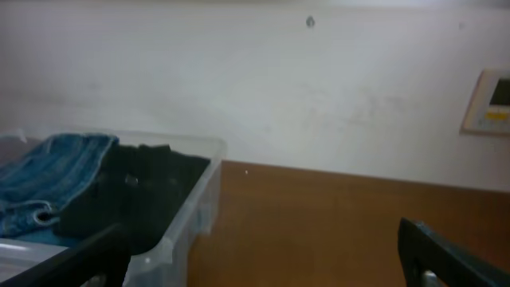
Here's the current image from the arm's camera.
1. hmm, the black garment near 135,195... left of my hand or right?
left
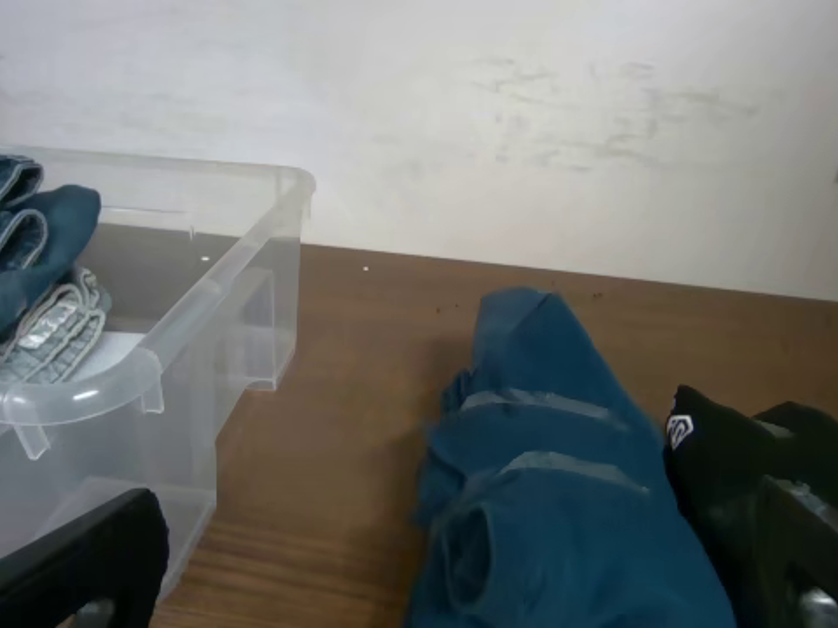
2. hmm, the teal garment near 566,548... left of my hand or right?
right
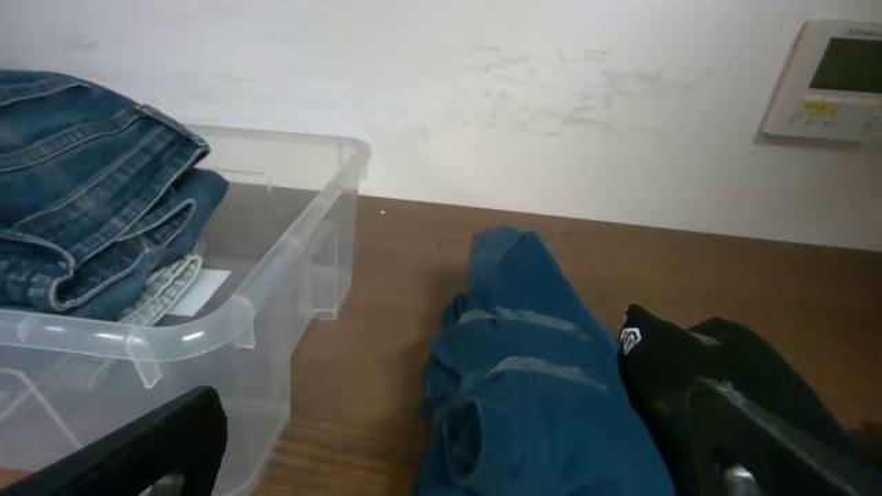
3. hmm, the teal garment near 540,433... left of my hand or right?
right
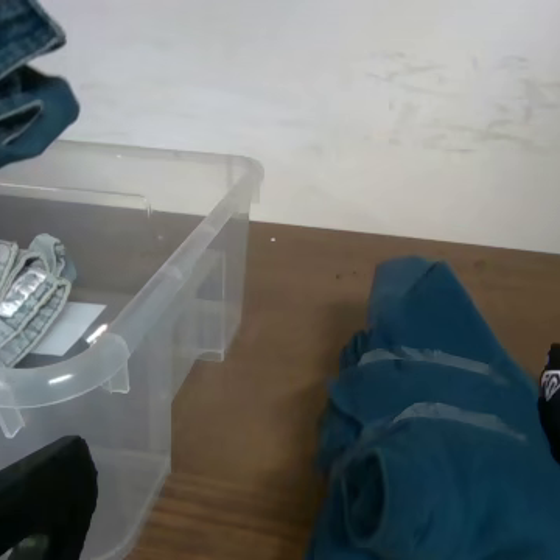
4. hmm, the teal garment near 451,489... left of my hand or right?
right
